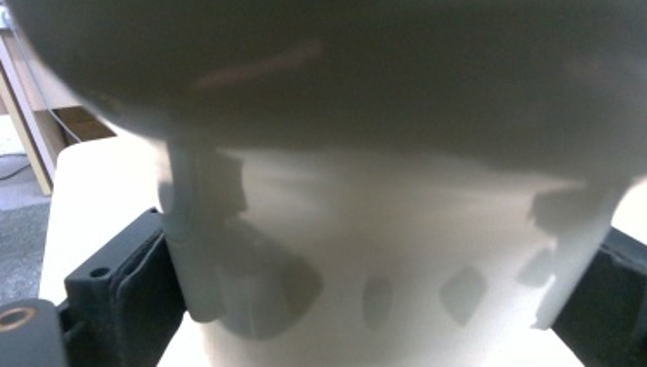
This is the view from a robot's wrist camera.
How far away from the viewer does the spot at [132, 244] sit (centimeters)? 7.3
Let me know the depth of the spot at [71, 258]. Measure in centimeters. 24.9
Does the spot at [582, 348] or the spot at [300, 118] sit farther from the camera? spot at [582, 348]
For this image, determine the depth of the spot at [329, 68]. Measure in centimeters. 4.8
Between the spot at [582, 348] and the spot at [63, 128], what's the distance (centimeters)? 187.5
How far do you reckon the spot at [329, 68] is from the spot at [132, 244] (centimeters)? 5.3
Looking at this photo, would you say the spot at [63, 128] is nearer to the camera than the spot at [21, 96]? No.
